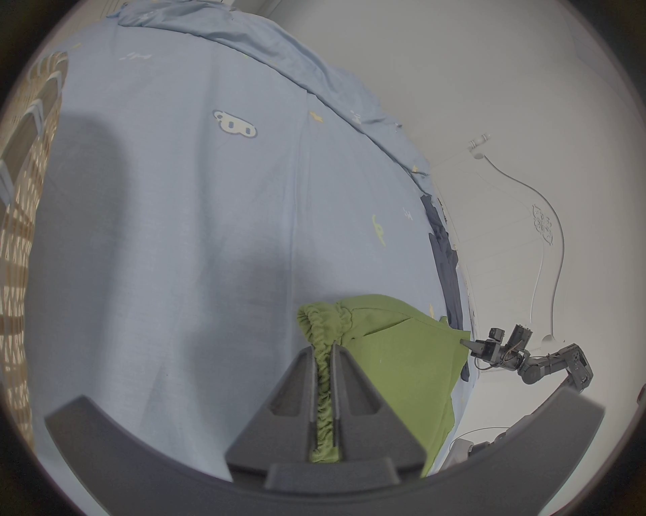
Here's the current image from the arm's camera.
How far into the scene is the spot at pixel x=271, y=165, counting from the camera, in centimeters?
approximately 15.8 cm
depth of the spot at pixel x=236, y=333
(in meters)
approximately 0.096 m
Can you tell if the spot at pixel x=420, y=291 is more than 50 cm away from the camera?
no
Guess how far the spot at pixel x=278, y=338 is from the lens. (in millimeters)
approximately 113 mm
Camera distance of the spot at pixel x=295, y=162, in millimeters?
approximately 184 mm
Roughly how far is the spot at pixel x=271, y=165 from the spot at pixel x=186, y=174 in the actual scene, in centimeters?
approximately 8.1 cm
